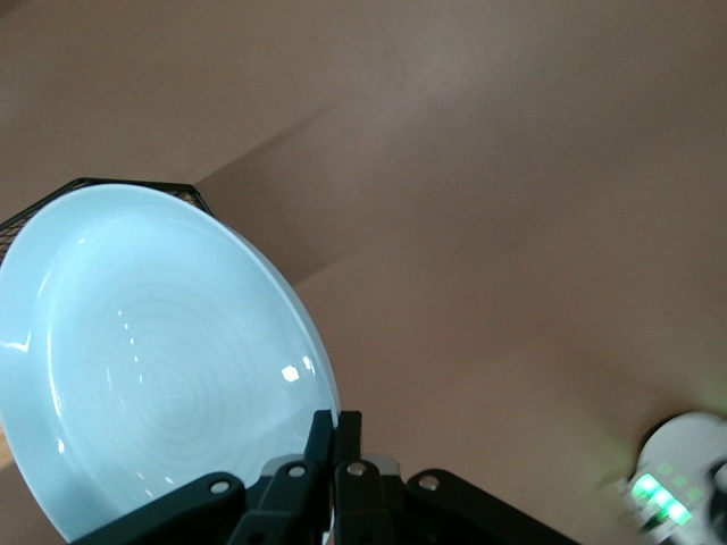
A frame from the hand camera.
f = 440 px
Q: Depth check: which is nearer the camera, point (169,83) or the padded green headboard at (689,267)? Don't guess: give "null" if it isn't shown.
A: null
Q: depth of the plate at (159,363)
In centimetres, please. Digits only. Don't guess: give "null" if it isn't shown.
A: 17.7
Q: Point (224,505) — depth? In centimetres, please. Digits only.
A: 10.4
